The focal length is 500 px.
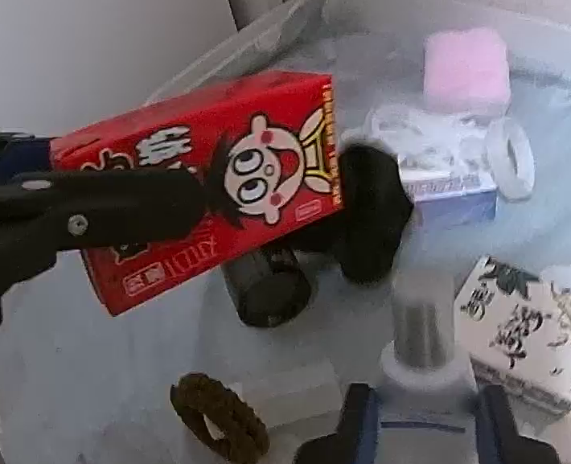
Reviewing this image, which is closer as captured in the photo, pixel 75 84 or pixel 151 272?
pixel 151 272

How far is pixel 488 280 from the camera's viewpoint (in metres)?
0.184

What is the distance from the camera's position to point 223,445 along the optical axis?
7.19 inches

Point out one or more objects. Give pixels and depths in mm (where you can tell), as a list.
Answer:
- white tube [423,364]: 113 mm
- black sock [371,219]: 195 mm
- brown hair tie [218,420]
- tissue pack [527,332]: 165 mm
- tape roll [511,159]
- dark jar [270,284]: 215 mm

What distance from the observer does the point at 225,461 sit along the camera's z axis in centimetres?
18.8

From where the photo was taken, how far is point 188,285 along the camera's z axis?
0.256 metres

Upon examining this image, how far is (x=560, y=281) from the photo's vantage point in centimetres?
19.4

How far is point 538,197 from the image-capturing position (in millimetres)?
228

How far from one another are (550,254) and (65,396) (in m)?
0.255

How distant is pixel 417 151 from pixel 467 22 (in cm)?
12.7

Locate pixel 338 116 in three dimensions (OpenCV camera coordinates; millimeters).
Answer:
(32, -75, 313)

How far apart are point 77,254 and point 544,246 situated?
0.897 ft

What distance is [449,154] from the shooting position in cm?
25.1

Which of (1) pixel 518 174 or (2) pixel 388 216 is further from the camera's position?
(1) pixel 518 174

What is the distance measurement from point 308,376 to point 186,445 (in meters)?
0.062

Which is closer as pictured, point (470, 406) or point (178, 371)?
point (470, 406)

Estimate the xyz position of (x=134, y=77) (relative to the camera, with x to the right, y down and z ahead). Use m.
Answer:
(-0.124, -0.120, 0.366)

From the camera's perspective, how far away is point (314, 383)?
0.201m
